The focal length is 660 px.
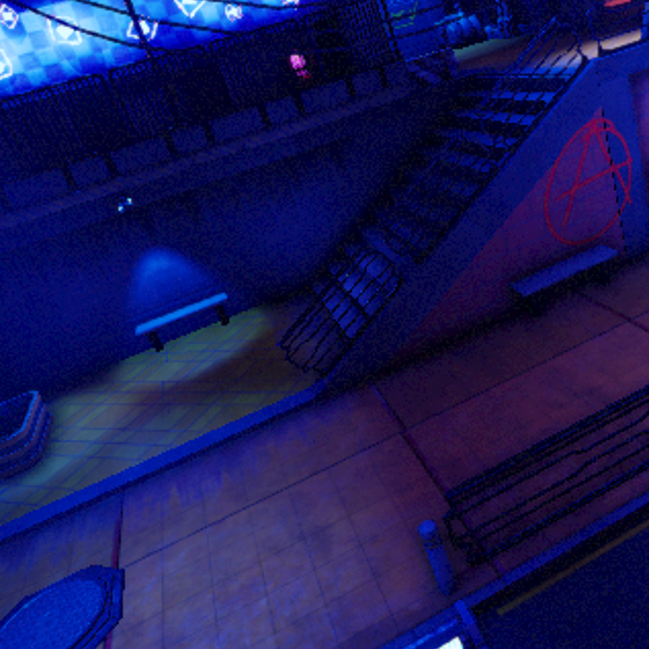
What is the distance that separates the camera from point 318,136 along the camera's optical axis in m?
18.2

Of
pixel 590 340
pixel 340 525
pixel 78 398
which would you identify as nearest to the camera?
pixel 340 525

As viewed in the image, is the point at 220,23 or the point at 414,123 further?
the point at 220,23

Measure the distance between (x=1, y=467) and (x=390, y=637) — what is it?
10092 millimetres

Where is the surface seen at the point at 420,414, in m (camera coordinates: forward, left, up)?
(12.01, -1.85, -1.62)

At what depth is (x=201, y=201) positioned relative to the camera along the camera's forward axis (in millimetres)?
18294

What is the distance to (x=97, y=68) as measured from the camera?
22.5 meters

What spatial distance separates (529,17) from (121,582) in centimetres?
2426

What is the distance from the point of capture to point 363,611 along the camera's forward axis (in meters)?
8.69

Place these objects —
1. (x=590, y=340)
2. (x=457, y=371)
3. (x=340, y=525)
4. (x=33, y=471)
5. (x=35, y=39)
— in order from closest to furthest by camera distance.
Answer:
1. (x=340, y=525)
2. (x=590, y=340)
3. (x=457, y=371)
4. (x=33, y=471)
5. (x=35, y=39)

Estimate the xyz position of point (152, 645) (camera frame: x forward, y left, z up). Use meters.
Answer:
(9.67, 2.13, -4.23)

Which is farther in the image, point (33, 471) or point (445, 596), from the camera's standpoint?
point (33, 471)

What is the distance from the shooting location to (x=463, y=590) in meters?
8.31

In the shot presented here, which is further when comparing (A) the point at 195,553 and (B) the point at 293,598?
(A) the point at 195,553

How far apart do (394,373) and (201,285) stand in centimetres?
749

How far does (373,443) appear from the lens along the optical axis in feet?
38.6

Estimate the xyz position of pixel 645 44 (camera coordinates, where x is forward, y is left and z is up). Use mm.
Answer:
(12600, -6872, 6017)

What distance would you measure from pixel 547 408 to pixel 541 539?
2.84 metres

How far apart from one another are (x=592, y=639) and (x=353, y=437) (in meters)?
5.74

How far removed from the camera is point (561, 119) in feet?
42.0

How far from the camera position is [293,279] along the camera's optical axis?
19.6 m

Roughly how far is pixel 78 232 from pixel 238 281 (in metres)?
4.10

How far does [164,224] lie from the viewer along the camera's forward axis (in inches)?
721
